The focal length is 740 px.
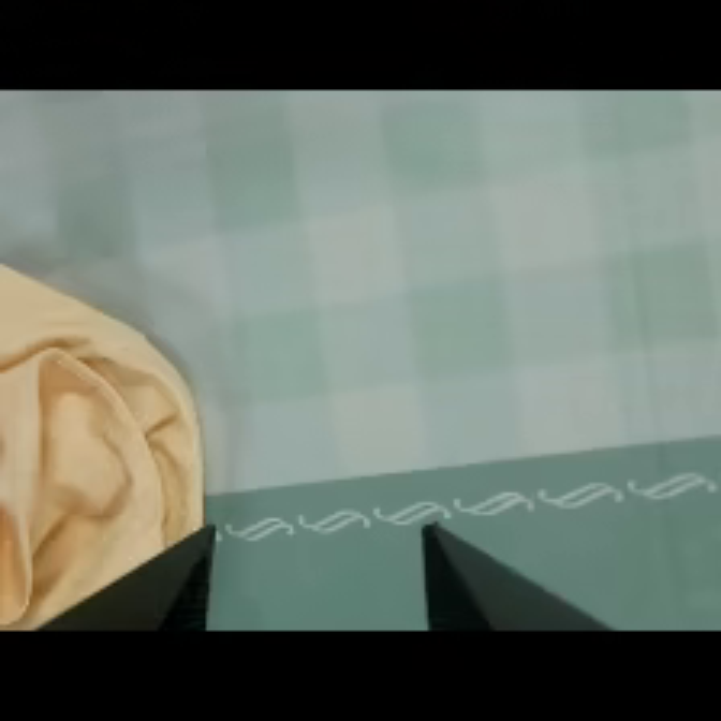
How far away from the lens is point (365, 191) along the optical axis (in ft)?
1.074

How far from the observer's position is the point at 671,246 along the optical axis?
303 millimetres

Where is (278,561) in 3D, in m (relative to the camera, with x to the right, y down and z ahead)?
(-0.016, 0.077, 0.350)

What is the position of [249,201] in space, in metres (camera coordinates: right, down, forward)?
(-0.029, -0.092, 0.339)

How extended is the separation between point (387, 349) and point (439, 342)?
0.023 m

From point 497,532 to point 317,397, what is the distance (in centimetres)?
10.1

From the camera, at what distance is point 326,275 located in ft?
1.098

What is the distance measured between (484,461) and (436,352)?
5.3 centimetres

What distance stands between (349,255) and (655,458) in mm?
157

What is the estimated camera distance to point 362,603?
0.342 metres

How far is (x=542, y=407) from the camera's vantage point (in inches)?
12.52

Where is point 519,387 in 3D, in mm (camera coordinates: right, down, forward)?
(90, -6, 319)

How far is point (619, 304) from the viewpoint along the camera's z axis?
308 mm

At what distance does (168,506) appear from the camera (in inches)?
13.73

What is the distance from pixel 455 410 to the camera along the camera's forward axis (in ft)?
1.071

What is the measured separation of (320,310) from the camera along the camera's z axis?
13.26 inches

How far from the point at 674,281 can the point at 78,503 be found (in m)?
0.281

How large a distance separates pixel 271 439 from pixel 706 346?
19.0 centimetres
